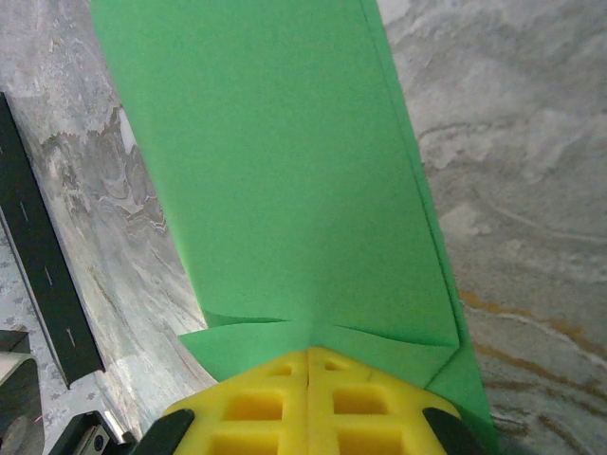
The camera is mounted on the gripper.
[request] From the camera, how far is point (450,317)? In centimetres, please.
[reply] 6.1
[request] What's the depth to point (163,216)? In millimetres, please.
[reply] 147
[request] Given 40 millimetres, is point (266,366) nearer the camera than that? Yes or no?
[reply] No
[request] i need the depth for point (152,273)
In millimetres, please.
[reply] 183
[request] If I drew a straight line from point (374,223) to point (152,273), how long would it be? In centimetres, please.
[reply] 14.8
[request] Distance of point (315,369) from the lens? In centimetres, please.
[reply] 7.8
